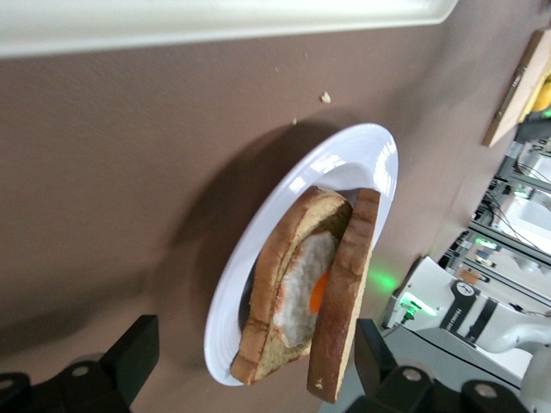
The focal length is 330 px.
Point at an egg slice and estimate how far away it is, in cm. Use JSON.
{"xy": [312, 258], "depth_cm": 22.7}
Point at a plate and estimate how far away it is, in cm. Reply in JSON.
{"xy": [356, 158], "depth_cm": 23.5}
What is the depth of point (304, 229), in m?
0.21
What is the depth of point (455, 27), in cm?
33.4
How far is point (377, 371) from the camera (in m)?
0.12
